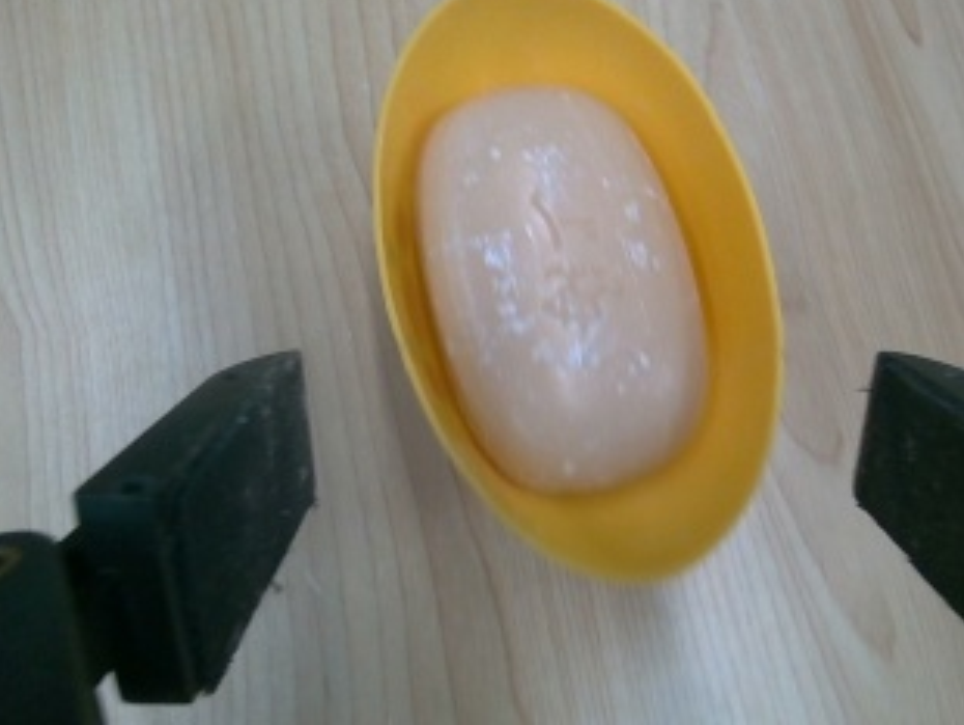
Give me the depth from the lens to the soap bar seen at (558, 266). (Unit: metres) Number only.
0.135

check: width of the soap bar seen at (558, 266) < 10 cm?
yes

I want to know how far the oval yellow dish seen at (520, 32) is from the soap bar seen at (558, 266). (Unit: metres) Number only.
0.054

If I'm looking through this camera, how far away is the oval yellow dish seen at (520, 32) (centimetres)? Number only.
14.6

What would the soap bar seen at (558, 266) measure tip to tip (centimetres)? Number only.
8.6

